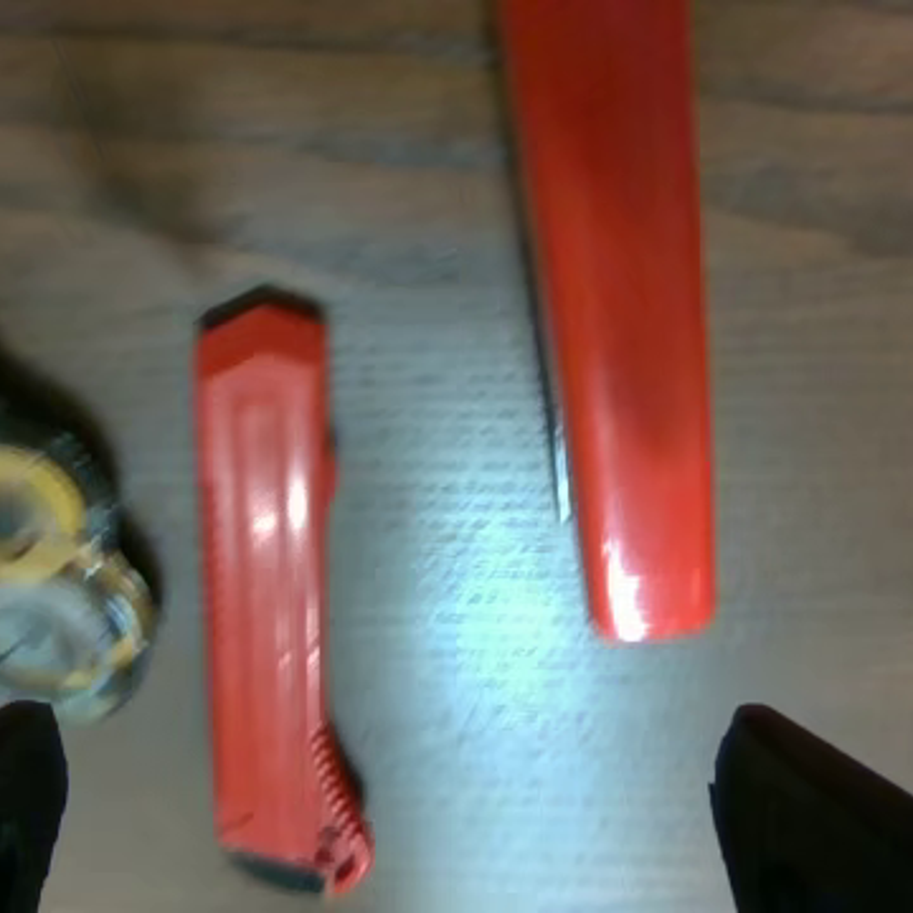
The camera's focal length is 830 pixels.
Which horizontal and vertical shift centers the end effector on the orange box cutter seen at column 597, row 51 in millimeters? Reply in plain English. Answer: That's 28 mm right and 73 mm up.
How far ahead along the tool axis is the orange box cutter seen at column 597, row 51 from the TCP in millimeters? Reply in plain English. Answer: 42 mm more.
